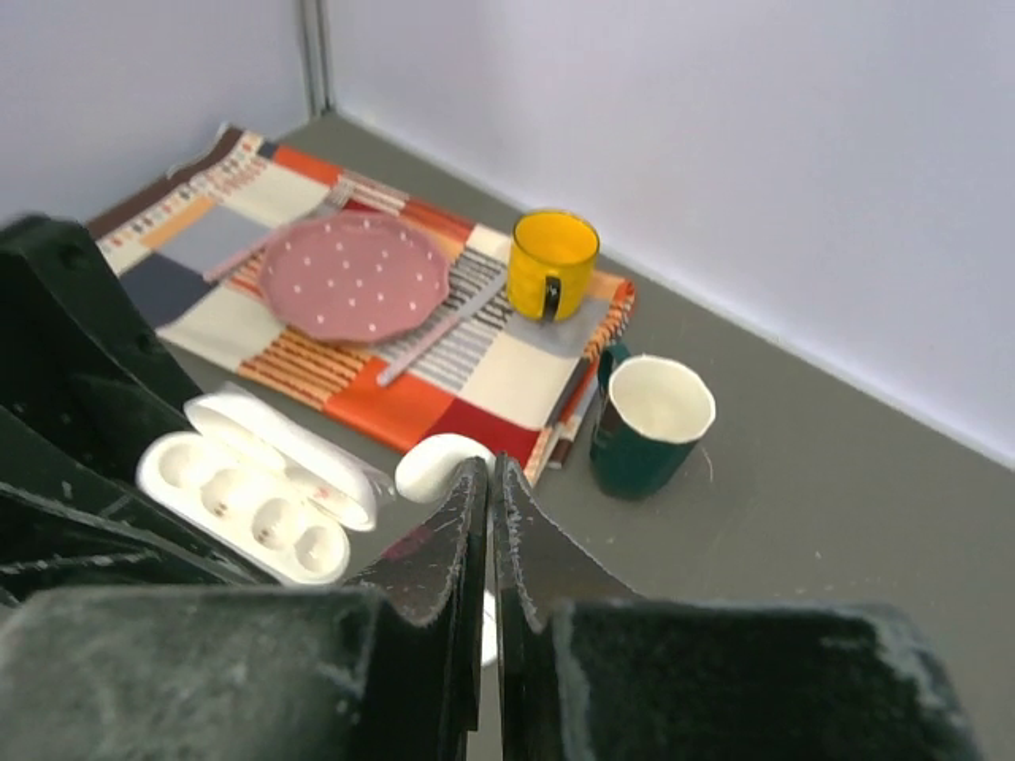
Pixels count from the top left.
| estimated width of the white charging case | 39mm |
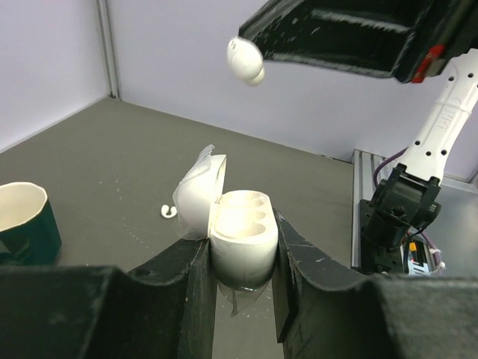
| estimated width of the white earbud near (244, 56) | 15mm |
